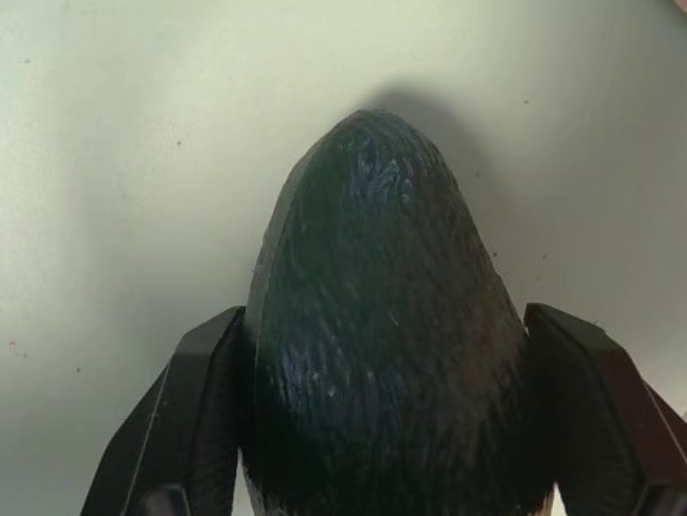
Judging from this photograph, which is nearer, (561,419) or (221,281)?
(561,419)

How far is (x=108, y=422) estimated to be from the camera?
0.137m

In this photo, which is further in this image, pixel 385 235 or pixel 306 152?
pixel 306 152

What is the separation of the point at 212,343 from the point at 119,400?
1.90 inches

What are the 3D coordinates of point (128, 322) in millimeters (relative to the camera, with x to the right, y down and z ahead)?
(-47, 14, 133)

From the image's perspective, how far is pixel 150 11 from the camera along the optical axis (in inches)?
4.73

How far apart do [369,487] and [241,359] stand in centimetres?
3.1

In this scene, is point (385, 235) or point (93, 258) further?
point (93, 258)

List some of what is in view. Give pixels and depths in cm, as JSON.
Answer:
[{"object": "avocado", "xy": [386, 370], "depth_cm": 9.1}]

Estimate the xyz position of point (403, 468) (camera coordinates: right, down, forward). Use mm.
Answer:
(9, 32, 90)

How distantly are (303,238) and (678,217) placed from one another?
0.094 m

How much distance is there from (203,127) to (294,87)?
0.020 m

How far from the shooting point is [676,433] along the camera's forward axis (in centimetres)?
8.4

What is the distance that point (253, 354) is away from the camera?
99 mm

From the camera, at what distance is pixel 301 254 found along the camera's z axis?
0.097 m

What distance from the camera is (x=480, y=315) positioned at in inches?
3.75

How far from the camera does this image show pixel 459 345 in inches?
3.64

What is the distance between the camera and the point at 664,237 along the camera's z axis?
14.1 centimetres
